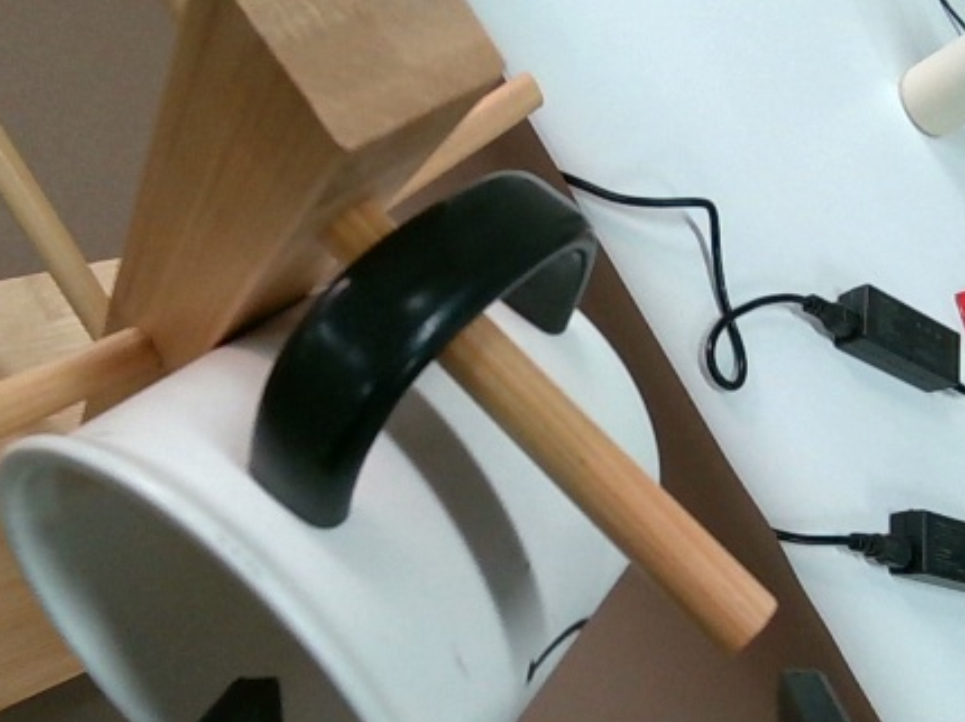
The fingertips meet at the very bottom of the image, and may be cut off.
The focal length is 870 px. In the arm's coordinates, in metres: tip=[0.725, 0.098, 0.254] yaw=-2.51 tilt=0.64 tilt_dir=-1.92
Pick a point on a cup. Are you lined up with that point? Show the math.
Cup: pixel (346, 584)
Where the gripper would land, going straight down: (251, 641)
Offset right in the image ≈ -0.047 m, ignoring height (the point only appears right of the landing spot because of the viewpoint)
Offset up in the image ≈ 0.021 m
Image right, in the arm's axes = (cos(yaw), sin(yaw)) = (cos(-2.51), sin(-2.51)) = (-0.807, -0.590)
Image up, in the arm's axes = (-sin(yaw), cos(yaw)) = (0.590, -0.807)
Move = offset right * image right + offset up * image up = -0.047 * (-0.807, -0.590) + 0.021 * (0.590, -0.807) = (0.050, 0.011) m
Target = tip + move = (0.725, 0.098) + (0.050, 0.011) = (0.775, 0.109) m
Distance to move = sqrt(0.050^2 + 0.011^2) = 0.051 m
Lined up (within 0.02 m)? 0.051 >= 0.02, so no
